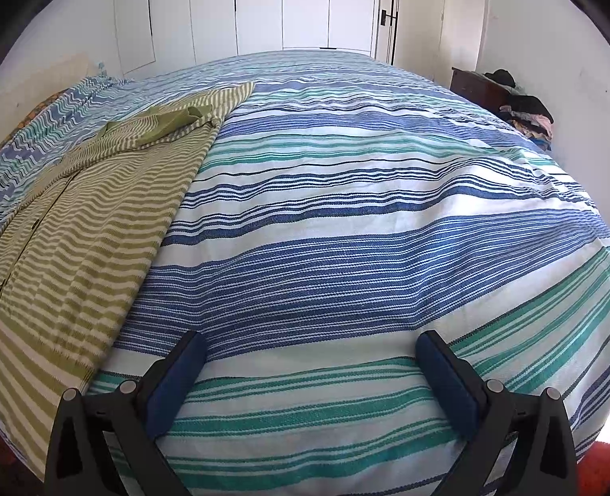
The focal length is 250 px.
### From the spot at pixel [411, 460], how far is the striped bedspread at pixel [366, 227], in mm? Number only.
111

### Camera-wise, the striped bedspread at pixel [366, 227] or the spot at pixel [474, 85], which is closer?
striped bedspread at pixel [366, 227]

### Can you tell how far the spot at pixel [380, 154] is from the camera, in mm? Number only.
184

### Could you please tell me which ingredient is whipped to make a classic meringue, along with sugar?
Egg whites.

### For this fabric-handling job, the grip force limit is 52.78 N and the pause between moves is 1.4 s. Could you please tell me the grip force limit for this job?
The grip force limit is 52.78 N.

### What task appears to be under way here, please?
Possibly handling or folding a garment.

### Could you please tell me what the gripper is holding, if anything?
Nothing; its jaws are open.

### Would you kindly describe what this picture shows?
An open two-fingered gripper is over a bed with a blue, green and white striped cover, with an olive and cream striped garment lying on the left and white cabinet-like doors in the background.

